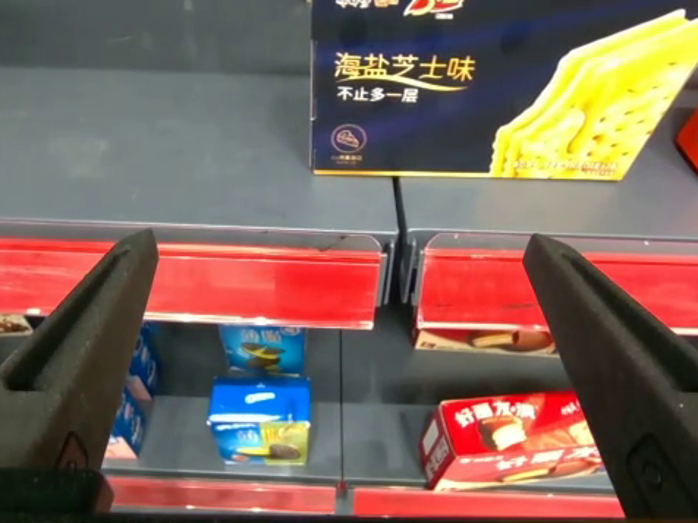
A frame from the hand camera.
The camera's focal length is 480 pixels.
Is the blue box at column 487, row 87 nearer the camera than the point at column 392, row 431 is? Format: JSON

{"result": true}

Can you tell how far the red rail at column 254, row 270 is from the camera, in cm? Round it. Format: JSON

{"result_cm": 22}

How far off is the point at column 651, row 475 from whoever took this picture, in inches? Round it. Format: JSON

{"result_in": 3}

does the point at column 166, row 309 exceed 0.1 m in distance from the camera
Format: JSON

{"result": true}

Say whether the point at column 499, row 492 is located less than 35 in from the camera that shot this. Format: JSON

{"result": true}

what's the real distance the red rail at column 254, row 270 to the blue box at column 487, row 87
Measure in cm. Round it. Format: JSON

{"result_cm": 13}

